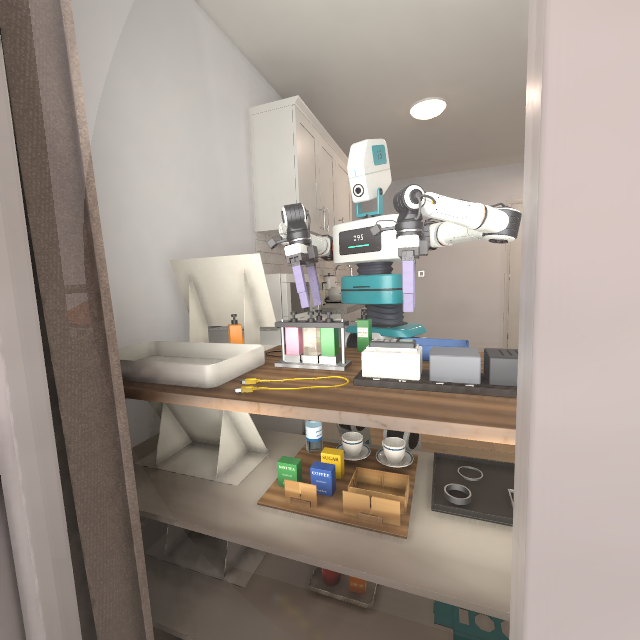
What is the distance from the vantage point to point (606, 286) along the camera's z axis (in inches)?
9.70

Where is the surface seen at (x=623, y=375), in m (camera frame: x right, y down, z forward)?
(0.230, 0.042, 0.249)

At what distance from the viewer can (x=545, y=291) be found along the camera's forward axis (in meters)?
0.260

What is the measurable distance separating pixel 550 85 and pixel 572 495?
0.322 meters

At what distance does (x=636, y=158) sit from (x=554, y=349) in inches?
5.73

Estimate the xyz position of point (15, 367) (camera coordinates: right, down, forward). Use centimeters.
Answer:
(-50.7, 7.9, 54.7)

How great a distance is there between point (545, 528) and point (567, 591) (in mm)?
57

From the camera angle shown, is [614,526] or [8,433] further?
[8,433]

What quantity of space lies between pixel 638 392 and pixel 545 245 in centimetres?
13.0

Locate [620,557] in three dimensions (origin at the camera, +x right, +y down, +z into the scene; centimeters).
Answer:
(24.2, 19.1, 26.4)

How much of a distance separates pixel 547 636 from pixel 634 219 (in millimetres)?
357

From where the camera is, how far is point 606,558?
0.267 m

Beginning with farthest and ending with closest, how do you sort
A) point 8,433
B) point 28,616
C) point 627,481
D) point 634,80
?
point 28,616 > point 8,433 > point 627,481 > point 634,80

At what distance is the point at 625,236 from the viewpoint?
0.239 metres

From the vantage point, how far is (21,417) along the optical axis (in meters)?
0.555

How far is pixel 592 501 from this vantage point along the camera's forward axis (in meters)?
0.266

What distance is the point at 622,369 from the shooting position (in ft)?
0.817

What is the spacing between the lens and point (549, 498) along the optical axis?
10.90 inches

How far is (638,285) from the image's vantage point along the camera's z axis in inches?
9.44

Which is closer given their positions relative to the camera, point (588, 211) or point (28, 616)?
point (588, 211)

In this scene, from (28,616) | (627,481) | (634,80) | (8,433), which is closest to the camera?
(634,80)

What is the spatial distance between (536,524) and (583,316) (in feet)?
0.597
